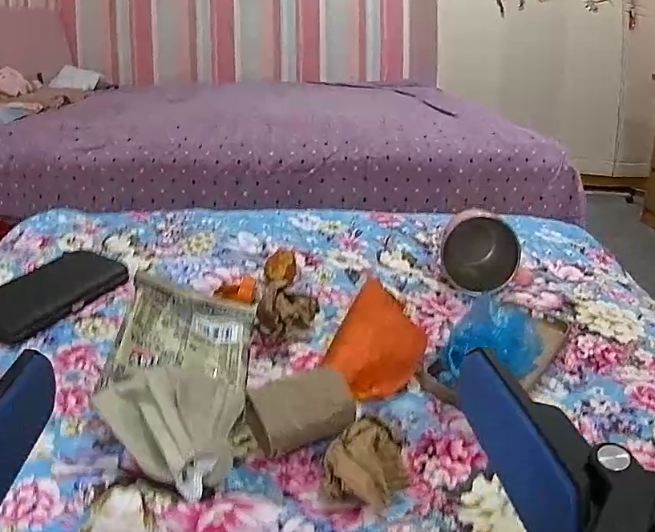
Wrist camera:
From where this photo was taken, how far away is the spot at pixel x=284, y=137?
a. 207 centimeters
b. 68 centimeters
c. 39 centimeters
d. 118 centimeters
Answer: d
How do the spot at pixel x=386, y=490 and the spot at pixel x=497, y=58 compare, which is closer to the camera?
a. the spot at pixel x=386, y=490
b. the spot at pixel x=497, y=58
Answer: a
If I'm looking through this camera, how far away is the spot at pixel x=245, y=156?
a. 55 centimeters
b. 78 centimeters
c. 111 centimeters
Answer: c
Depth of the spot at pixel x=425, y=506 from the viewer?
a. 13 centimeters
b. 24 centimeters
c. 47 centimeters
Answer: b
